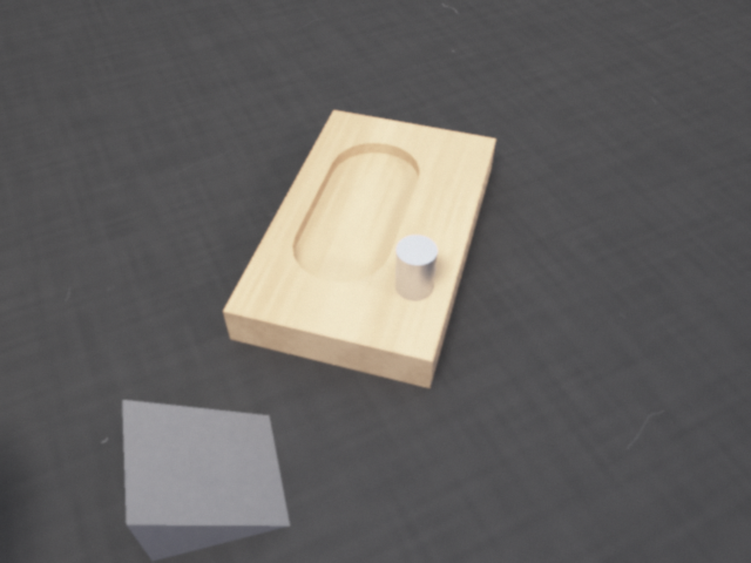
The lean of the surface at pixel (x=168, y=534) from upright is 0 degrees.
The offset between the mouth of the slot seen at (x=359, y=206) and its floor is 0.6 centimetres.
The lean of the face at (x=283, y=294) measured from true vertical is 90 degrees.
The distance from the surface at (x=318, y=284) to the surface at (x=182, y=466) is 9.2 centimetres.
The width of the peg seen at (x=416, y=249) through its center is 1.6 centimetres.
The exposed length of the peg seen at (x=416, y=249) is 2.2 centimetres.
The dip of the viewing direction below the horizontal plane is 49 degrees.
